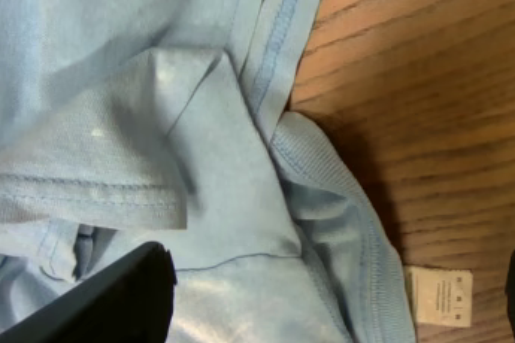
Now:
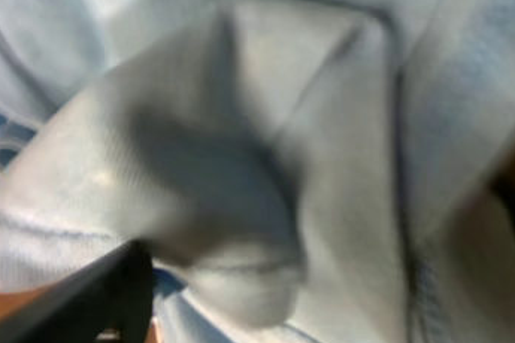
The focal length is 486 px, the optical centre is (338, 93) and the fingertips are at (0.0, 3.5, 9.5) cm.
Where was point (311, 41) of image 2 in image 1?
[199, 62]
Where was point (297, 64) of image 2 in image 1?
[192, 75]
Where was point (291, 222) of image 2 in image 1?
[184, 171]
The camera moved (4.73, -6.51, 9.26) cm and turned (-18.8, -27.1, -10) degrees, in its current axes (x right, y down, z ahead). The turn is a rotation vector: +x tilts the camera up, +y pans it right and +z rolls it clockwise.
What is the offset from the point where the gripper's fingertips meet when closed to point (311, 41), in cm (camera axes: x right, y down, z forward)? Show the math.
Match in image 1: (199, 62)
Lens distortion: small
Without the rotation = (199, 62) rotated by (18.8, 27.1, 10) degrees = (456, -113)
Disparity in y = -113 - 41 = -154 px
Pixels from centre = -113 - 93 = -206 px
Depth = (focal length × move down - pixels from centre × move ahead) / disparity = (486 × (-6.51) - (-206) × 9.26) / (-154) = (-3163.86 - (-1907.56)) / (-154) = -1256.3 / (-154) = 8.2 cm
Right of the camera = (x - centre x) × depth / focal length = (311 - 338) × 8.2 / 486 = -0.5 cm
Down from the camera = (y - centre y) × depth / focal length = (41 - 93) × 8.2 / 486 = -0.9 cm
Offset = (right, down, depth) - fingertips = (-0.5, -0.9, 8.2) - (0.0, 3.5, 9.5) = (-0.5, -4.4, -1.3) cm
If I closed now, would that point be between the fingertips? no
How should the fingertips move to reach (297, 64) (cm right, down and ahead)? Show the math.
Match in image 1: (192, 75)
Lens distortion: small
Without the rotation = (192, 75) rotated by (18.8, 27.1, 10) degrees = (447, -99)
Disparity in y = -99 - 64 = -163 px
Pixels from centre = -99 - 93 = -192 px
Depth = (focal length × move down - pixels from centre × move ahead) / disparity = (486 × (-6.51) - (-192) × 9.26) / (-163) = (-3163.86 - (-1777.92)) / (-163) = -1385.94 / (-163) = 8.5 cm
Right of the camera = (x - centre x) × depth / focal length = (297 - 338) × 8.5 / 486 = -0.7 cm
Down from the camera = (y - centre y) × depth / focal length = (64 - 93) × 8.5 / 486 = -0.5 cm
Offset = (right, down, depth) - fingertips = (-0.7, -0.5, 8.5) - (0.0, 3.5, 9.5) = (-0.7, -4.0, -1.0) cm
If I closed now, would that point be between the fingertips? no
